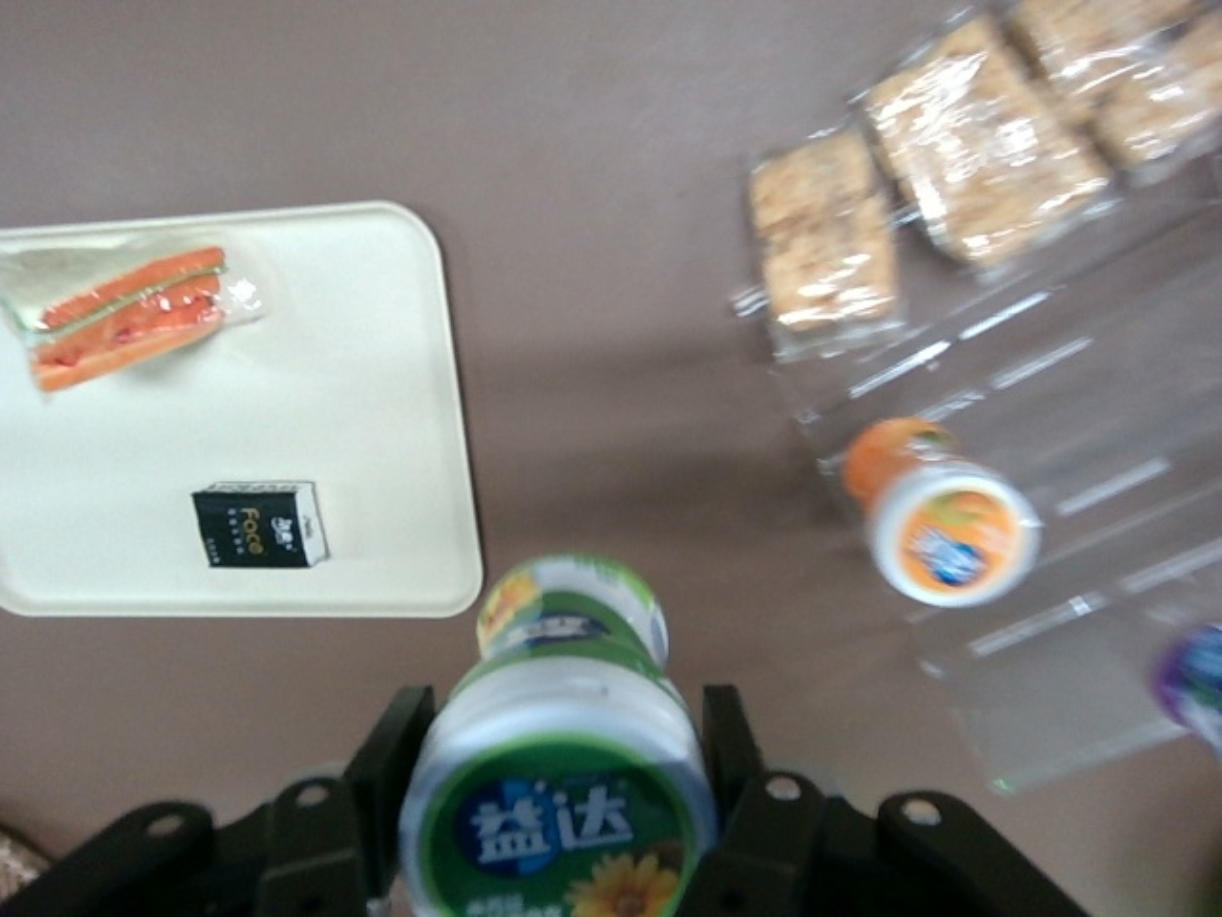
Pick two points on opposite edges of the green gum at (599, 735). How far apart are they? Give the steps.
Physical span ≈ 4.6 cm
Endpoints: (426, 735), (695, 735)
Apparent span = 695 - 426 = 269 px
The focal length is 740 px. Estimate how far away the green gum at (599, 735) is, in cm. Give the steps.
Depth = focal length * physical span / apparent span = 740 * 4.6 / 269 = 12.7 cm
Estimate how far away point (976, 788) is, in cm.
50.7
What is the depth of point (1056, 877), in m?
0.52
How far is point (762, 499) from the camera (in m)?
0.46
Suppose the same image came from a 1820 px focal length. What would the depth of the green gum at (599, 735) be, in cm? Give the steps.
Depth = focal length * physical span / apparent span = 1820 * 4.6 / 269 = 31.1 cm
